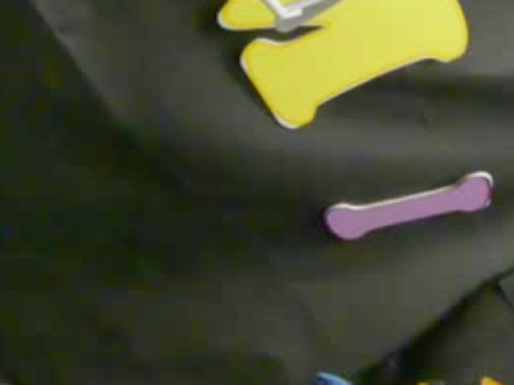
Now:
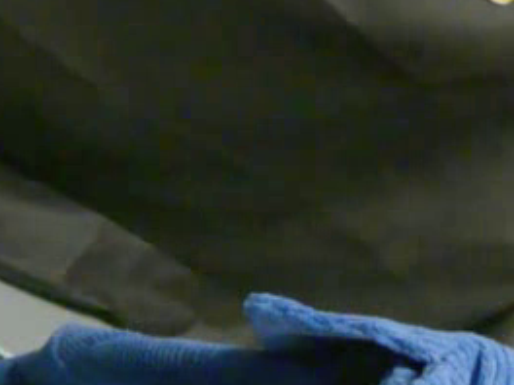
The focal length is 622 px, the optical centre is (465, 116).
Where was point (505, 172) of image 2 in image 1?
[270, 286]
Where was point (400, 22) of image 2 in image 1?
[173, 127]
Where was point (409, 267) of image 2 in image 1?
[154, 365]
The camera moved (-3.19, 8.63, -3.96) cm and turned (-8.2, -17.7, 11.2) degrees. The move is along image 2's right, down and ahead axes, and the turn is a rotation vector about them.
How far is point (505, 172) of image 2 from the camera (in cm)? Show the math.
Match in image 1: (270, 286)
Lens distortion: too large to triangulate
Depth ≈ 96.7 cm
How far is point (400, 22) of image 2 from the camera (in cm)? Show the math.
Match in image 1: (173, 127)
Lens distortion: too large to triangulate
Depth ≈ 76.1 cm
